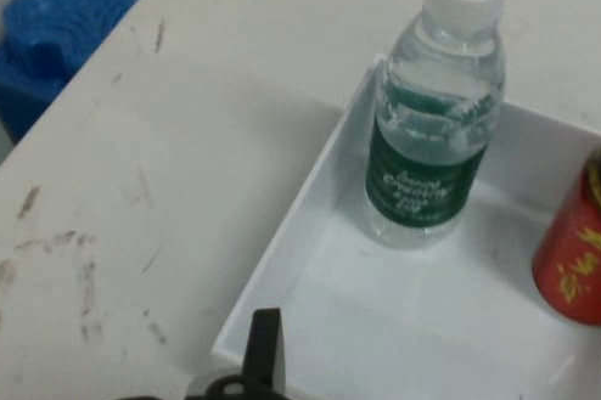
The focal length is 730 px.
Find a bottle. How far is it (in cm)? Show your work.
Position in the image: (439, 86)
Edges: (379, 81), (497, 113)
Size in pixels = √((497 − 379)² + (113 − 81)²) = 122 px
True size ≈ 5.7 cm
Distance from the camera = focal length × true size ÷ size in pixels = 730 × 5.7 ÷ 122 = 34.1 cm
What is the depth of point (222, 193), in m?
0.461
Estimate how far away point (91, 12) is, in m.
0.595
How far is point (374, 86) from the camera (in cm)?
42.3
